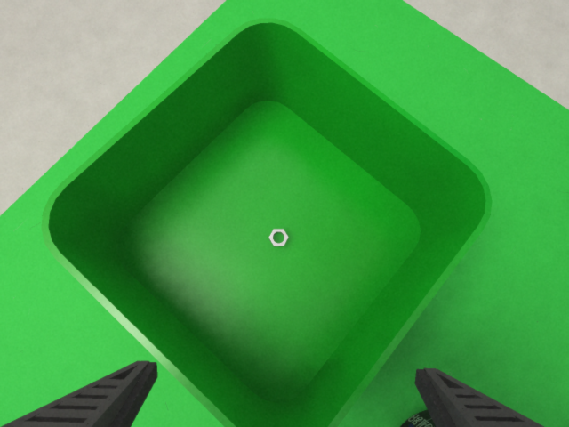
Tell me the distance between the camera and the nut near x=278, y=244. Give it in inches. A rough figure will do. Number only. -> 8
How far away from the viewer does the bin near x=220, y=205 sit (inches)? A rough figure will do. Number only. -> 8
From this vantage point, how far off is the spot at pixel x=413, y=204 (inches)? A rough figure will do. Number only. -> 8
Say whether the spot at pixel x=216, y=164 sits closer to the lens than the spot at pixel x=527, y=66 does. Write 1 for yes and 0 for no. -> 1
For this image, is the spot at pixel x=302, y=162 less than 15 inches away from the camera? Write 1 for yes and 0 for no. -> 1
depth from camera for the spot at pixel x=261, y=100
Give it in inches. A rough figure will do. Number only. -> 9
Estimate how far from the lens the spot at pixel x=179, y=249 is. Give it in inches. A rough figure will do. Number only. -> 8
